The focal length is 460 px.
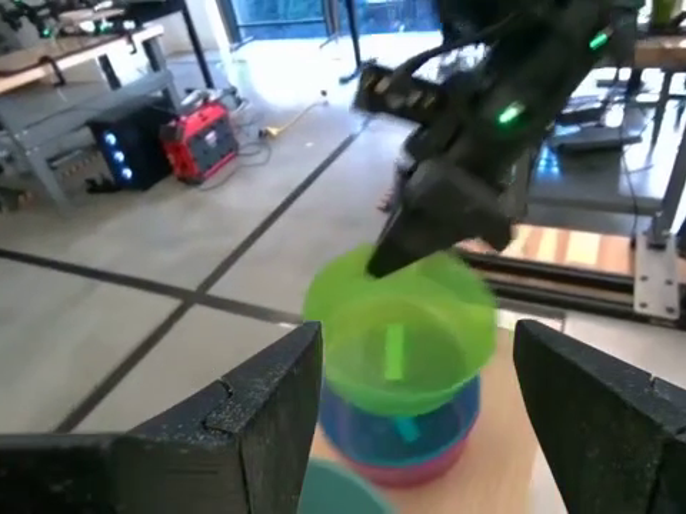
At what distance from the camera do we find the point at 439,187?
23.8 centimetres

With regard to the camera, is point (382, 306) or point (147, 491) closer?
point (147, 491)

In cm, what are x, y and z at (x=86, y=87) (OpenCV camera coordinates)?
(-164.1, -108.9, 308.9)

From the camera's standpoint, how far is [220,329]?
190.3 cm

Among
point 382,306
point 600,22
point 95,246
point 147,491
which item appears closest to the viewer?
point 147,491

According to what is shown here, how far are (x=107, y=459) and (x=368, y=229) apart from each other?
2278mm

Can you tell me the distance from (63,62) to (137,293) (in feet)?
4.897

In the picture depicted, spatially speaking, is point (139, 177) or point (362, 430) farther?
point (139, 177)

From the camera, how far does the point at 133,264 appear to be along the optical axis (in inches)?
94.81

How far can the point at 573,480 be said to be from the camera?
78 mm

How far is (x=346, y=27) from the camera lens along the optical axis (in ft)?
14.831

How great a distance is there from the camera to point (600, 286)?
62.4cm

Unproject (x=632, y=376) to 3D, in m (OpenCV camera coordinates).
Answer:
(0.048, 0.020, 0.072)

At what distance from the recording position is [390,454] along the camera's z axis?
0.292 metres

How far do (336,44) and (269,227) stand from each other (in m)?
2.993

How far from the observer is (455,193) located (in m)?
0.237

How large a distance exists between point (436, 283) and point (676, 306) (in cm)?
45.7

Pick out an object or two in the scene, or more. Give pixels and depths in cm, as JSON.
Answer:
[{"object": "cyan bowl", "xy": [400, 426], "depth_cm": 30.0}]
